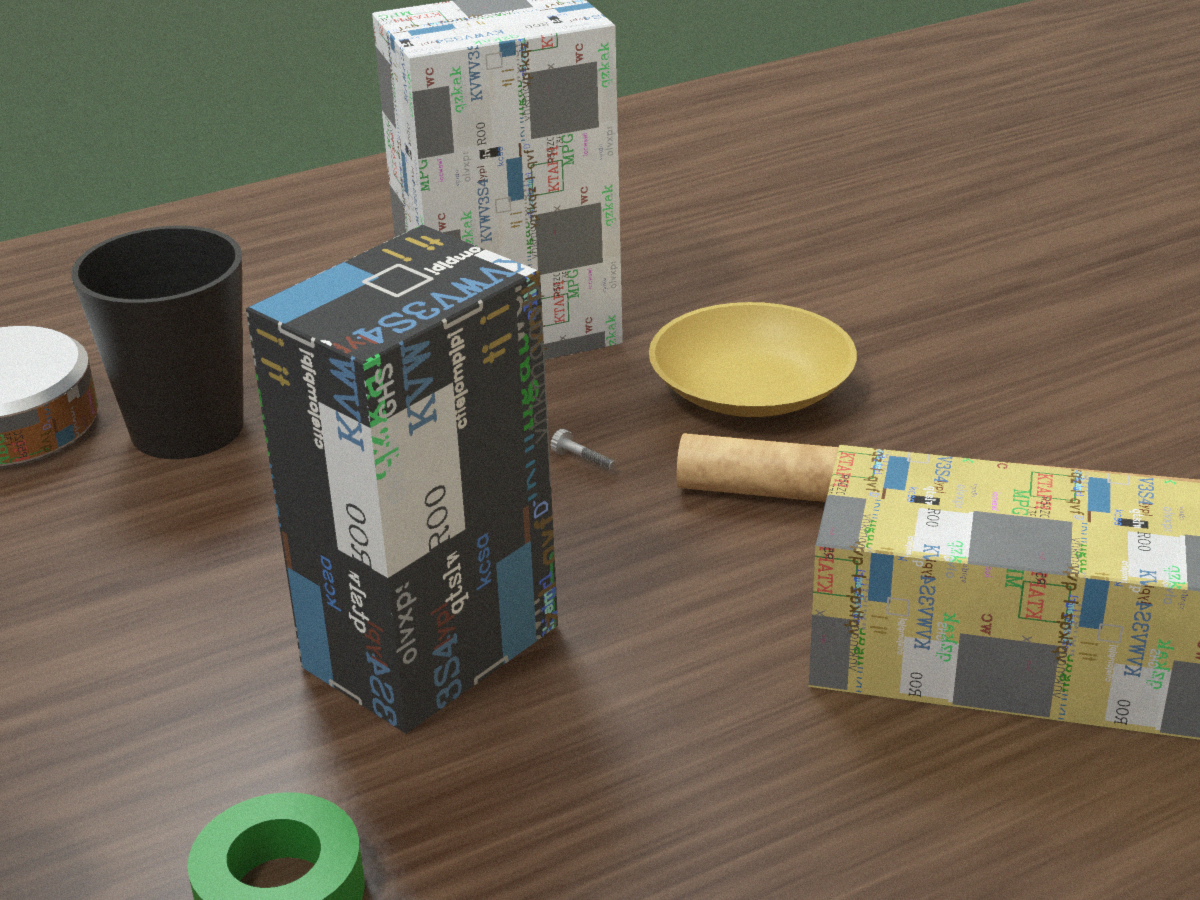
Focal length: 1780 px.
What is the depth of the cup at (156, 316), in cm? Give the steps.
Real size ≈ 11.0 cm
Edge pixels: (155, 227), (160, 457)
Apparent size = √((160 − 155)² + (457 − 227)²) = 230 px
Distance = focal length × real size / apparent size = 1780 × 11.0 / 230 = 85.1 cm
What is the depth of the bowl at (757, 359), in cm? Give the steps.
Real size ≈ 10.0 cm
Edge pixels: (650, 359), (855, 359)
Apparent size = 855 − 650 = 205 px
Distance = focal length × real size / apparent size = 1780 × 10.0 / 205 = 86.8 cm
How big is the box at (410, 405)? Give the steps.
Real size ≈ 17.9 cm
Edge pixels: (385, 242), (455, 698)
Apparent size = √((455 − 385)² + (698 − 242)²) = 461 px
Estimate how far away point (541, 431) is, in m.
0.676
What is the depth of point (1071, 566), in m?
0.642
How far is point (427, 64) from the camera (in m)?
0.809
